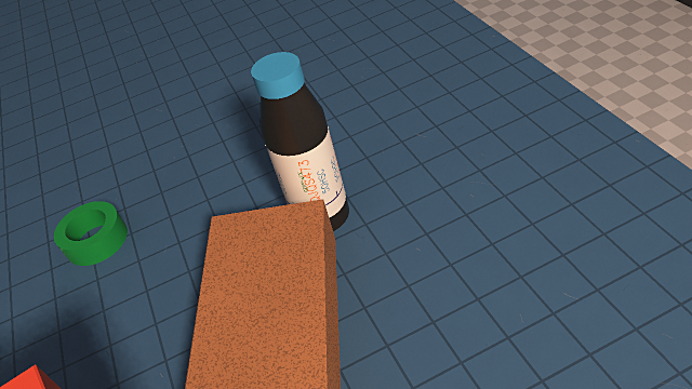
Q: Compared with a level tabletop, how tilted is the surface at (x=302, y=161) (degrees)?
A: 90
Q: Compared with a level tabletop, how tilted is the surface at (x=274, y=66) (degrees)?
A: 0
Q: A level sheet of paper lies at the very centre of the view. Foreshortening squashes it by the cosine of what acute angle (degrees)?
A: 46
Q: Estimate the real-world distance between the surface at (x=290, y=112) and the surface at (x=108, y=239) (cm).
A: 18.9
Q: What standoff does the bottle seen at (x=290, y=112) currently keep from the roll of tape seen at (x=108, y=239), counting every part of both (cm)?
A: 13.5
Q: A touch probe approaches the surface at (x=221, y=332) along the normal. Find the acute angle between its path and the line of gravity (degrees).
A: 0
